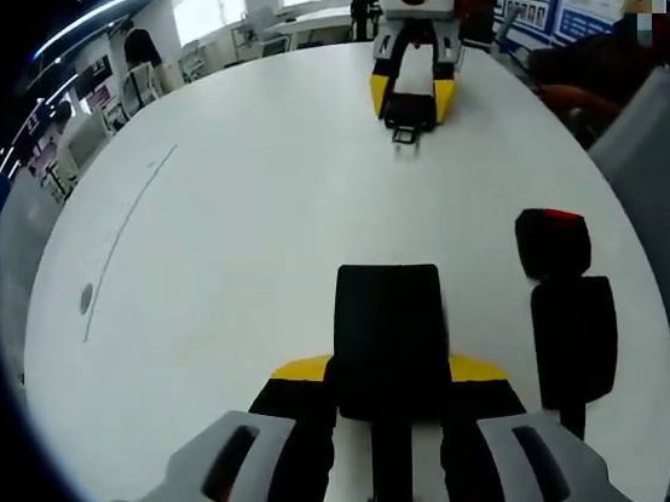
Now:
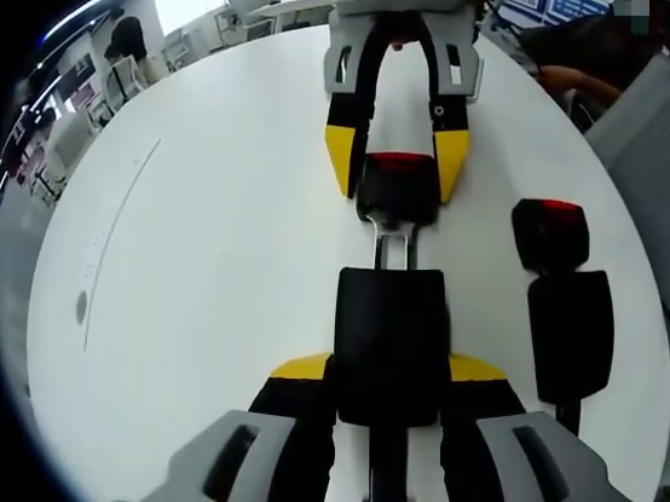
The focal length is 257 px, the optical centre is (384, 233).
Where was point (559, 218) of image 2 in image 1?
[560, 226]
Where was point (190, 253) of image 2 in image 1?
[199, 250]
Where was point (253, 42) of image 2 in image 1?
[269, 58]
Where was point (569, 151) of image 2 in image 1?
[571, 166]
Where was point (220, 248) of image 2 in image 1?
[229, 247]
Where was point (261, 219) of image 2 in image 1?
[271, 222]
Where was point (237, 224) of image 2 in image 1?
[247, 225]
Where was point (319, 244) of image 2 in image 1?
[326, 247]
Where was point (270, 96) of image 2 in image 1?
[284, 109]
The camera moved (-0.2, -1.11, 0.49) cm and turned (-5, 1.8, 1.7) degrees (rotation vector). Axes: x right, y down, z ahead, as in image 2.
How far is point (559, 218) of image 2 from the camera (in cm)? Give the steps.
Same point in image 1: (560, 226)
Lens distortion: too large to triangulate
Depth by eye ≈ 13.0 cm
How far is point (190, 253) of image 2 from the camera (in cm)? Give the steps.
Same point in image 1: (199, 250)
Lens distortion: too large to triangulate
Depth by eye ≈ 15.3 cm
